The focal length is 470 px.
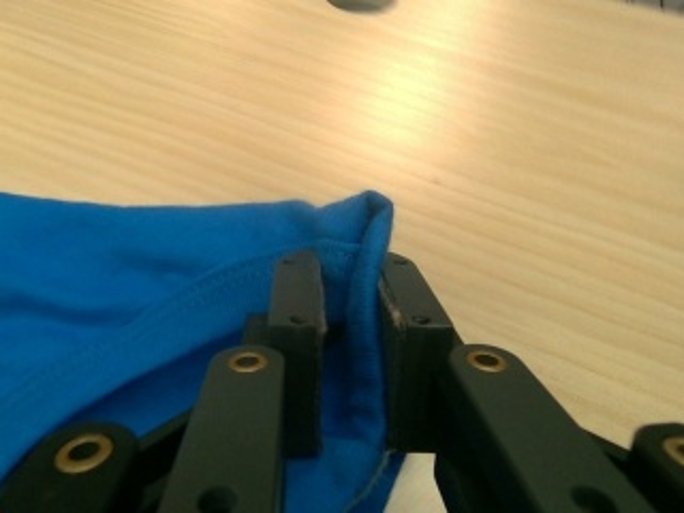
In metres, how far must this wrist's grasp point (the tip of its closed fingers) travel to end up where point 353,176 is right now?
0.12

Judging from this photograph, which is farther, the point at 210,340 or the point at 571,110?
the point at 571,110

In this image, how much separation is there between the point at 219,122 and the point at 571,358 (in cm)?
19.1

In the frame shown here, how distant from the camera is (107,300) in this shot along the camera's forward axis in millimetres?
167

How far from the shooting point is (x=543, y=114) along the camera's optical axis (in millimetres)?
264

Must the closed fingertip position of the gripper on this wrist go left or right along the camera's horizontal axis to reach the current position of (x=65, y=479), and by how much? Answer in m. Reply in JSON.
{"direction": "left", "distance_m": 0.029}

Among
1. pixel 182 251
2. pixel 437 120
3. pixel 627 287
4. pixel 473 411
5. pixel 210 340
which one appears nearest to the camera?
pixel 473 411

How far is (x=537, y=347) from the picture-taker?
0.18 metres

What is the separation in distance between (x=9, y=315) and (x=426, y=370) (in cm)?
16.2

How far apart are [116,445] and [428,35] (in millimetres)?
304

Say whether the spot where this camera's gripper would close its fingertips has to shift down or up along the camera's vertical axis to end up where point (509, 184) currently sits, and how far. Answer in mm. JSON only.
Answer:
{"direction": "up", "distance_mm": 41}

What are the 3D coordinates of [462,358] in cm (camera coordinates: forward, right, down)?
(7.4, 1.8, 1.6)

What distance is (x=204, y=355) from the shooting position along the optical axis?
0.513 ft

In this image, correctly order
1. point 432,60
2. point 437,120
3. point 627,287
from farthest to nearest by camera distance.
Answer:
point 432,60 > point 437,120 > point 627,287

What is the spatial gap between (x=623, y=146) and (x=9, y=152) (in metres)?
0.31

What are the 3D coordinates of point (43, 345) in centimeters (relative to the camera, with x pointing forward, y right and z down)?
(15.7, -10.7, 3.2)

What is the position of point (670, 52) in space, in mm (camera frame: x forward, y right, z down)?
(313, 206, -129)

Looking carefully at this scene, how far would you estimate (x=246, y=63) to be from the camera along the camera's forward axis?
0.27 meters

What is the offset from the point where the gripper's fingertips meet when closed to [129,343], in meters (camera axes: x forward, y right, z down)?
(0.041, -0.071, 0.023)

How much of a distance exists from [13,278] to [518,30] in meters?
0.32

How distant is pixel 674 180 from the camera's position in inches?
9.65

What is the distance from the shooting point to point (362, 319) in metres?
0.10

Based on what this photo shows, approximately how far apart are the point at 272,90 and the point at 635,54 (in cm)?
23.2

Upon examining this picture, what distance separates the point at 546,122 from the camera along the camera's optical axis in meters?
0.26

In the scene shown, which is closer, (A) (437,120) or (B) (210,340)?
(B) (210,340)

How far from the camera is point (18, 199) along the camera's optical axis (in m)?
0.18

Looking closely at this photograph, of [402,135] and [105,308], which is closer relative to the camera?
[105,308]
